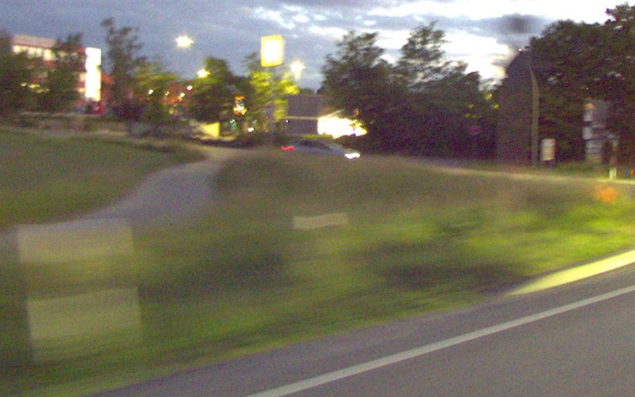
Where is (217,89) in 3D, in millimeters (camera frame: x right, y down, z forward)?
(-8529, -9000, 57154)

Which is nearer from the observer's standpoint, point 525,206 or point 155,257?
point 155,257

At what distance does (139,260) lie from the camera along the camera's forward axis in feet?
26.8

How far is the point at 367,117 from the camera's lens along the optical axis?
198ft

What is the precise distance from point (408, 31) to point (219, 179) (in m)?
42.6

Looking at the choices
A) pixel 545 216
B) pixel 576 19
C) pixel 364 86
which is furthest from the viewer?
pixel 364 86

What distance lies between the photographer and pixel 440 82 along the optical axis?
62.5 meters

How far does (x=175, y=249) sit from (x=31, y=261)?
173 centimetres

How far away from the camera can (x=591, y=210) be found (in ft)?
43.9

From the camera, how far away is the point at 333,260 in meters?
8.69

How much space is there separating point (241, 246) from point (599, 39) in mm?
46922

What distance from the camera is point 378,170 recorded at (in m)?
24.2

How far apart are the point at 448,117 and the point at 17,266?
6133 cm

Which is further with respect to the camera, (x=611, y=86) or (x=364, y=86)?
(x=364, y=86)

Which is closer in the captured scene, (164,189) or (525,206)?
(525,206)

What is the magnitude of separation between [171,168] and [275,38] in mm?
28385

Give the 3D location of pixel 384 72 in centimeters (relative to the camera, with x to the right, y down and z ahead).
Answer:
(613, -1095, 5949)

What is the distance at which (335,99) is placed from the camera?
6339 centimetres

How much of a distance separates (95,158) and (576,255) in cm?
2865

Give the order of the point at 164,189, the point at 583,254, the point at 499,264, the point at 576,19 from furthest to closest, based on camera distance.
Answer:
the point at 576,19 → the point at 164,189 → the point at 583,254 → the point at 499,264

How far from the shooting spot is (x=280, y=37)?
58655 millimetres

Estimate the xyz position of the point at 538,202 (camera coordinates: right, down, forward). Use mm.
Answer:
(4813, 85, 14395)

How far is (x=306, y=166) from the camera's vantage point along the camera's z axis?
82.4 ft
